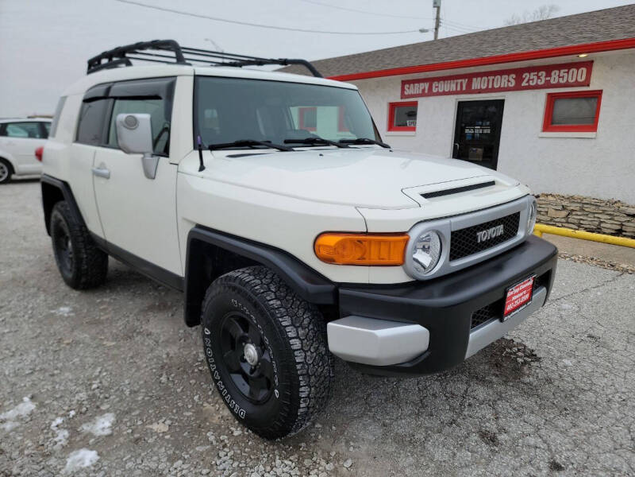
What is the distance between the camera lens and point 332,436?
2436 millimetres

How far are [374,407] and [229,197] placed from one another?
150 cm

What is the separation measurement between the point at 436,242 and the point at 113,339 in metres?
2.67

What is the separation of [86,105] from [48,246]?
9.94ft

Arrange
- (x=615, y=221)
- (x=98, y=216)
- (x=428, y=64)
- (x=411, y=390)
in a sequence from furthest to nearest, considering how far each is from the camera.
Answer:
1. (x=428, y=64)
2. (x=615, y=221)
3. (x=98, y=216)
4. (x=411, y=390)

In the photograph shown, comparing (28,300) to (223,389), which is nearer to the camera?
(223,389)

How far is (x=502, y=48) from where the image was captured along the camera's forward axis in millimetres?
9586

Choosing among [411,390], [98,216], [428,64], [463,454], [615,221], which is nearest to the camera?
[463,454]

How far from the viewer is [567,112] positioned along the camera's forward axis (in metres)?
8.88

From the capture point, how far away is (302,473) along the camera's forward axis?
2.18 metres

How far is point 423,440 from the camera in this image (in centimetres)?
240

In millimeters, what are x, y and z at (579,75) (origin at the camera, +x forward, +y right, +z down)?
(8430, 4886, -3048)

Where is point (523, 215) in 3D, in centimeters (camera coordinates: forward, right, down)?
(262, 119, -14)

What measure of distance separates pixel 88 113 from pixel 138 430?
278cm

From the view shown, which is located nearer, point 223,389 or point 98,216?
point 223,389

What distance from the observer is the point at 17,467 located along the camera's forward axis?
2.18 meters

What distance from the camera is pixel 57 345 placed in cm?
338

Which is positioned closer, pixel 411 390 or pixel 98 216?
pixel 411 390

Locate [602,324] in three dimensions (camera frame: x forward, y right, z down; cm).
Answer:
(379, 239, 72)

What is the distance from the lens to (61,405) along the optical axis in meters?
2.66

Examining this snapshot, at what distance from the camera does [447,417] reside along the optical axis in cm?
259

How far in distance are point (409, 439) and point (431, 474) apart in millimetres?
260

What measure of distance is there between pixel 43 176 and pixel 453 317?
4445mm
